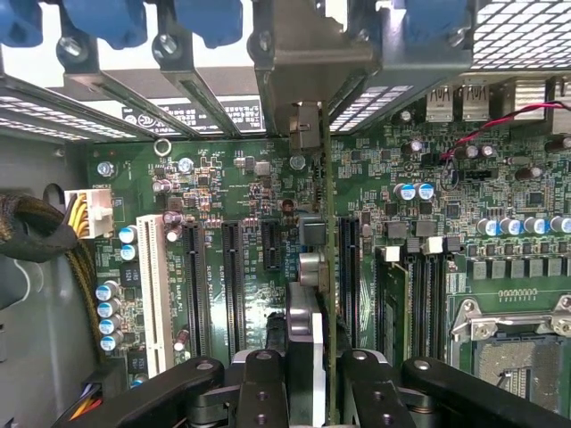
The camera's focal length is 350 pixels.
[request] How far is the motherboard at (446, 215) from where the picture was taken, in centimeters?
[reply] Depth: 18.9 centimeters.
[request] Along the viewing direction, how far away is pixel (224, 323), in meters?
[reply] It's 0.190 meters away.
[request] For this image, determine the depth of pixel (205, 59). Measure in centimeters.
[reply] Somewhere near 7.6 centimeters.
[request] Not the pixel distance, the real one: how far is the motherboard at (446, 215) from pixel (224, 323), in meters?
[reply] Looks like 0.134 meters.
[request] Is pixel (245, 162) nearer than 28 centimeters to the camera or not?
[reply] yes
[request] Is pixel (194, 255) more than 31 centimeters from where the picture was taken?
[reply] no
